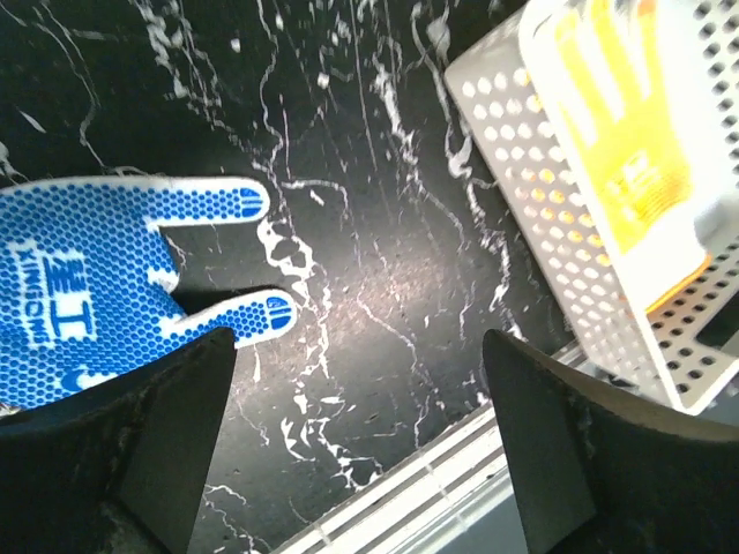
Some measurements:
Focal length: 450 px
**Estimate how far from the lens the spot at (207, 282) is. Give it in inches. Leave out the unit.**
9.9

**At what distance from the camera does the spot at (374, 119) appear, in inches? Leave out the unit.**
10.5

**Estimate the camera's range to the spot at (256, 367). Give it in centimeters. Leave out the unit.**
27.4

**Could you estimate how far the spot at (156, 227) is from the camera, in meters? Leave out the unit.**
0.226

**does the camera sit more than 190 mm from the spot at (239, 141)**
Yep.

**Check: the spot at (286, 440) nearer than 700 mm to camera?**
Yep.

